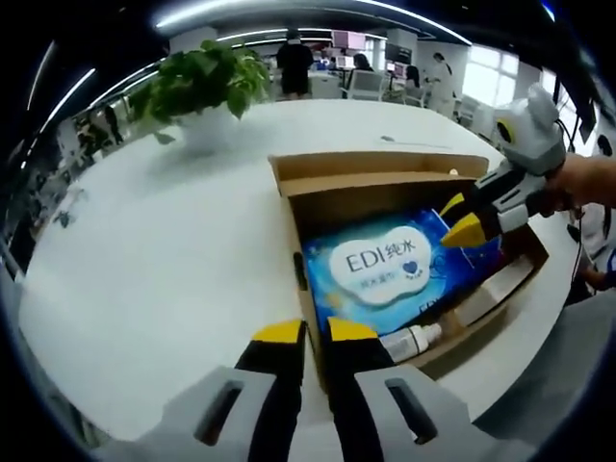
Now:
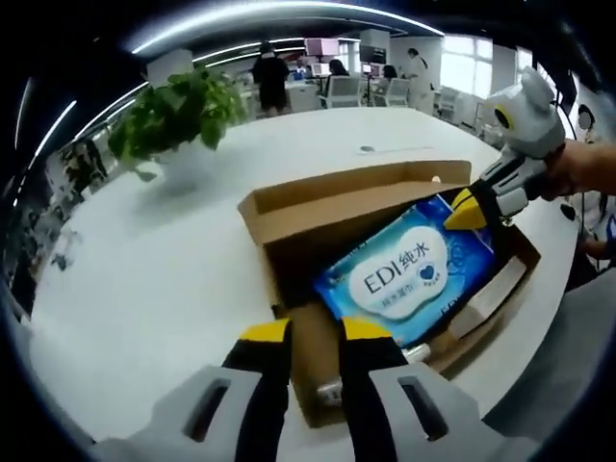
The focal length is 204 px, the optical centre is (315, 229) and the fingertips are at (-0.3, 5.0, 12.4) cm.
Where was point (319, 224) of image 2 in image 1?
[347, 184]
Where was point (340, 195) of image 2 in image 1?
[362, 173]
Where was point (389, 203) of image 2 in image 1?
[413, 179]
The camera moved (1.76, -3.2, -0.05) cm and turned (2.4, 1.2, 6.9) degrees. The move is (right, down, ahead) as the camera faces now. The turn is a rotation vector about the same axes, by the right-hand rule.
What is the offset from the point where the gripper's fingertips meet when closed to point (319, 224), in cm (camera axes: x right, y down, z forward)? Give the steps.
In image 1: (347, 184)
Lens distortion: small
Without the rotation = (347, 184) rotated by (-2.4, -1.2, -6.9) degrees = (337, 190)
Parallax in y = 190 - 224 = -34 px
Pixels from centre = 190 - 229 = -39 px
Depth = (focal length · move down - pixels from centre · move ahead) / parallax = (204 · (-3.2) - (-39) · (-0.05)) / (-34) = (-652.8 - 1.95) / (-34) = -654.75 / (-34) = 19.3 cm
Right of the camera = (x - centre x) · depth / focal length = (319 - 315) · 19.3 / 204 = 0.4 cm
Down from the camera = (y - centre y) · depth / focal length = (224 - 229) · 19.3 / 204 = -0.5 cm
From the fingertips = (right, down, depth) - fingertips = (0.4, -0.5, 19.3) - (-0.3, 5.0, 12.4) = (0.7, -5.5, 6.9) cm
If I closed now, would that point be between the fingertips? no
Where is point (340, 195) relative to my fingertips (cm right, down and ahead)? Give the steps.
In image 1: (362, 173)
Lens distortion: too large to triangulate
Depth ≈ 33.1 cm
Right of the camera = (x - centre x) · depth / focal length = (340 - 315) · 33.1 / 204 = 4.1 cm
Down from the camera = (y - centre y) · depth / focal length = (195 - 229) · 33.1 / 204 = -5.5 cm
From the fingertips = (right, down, depth) - fingertips = (4.1, -5.5, 33.1) - (-0.3, 5.0, 12.4) = (4.4, -10.5, 20.7) cm
If I closed now, would that point be between the fingertips? no
